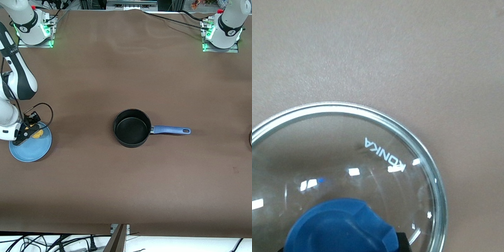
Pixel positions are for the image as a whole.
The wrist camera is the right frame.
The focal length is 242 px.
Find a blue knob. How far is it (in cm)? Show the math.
Location: (340, 248)
Edge pixels: (283, 248), (398, 248)
Size in pixels = 398 - 283 = 115 px
Actual size ≈ 5.7 cm
Distance = focal length · actual size / size in pixels = 242 · 5.7 / 115 = 12.0 cm
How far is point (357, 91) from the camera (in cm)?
18.1
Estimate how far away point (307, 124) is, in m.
0.17
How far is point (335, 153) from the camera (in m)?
0.17
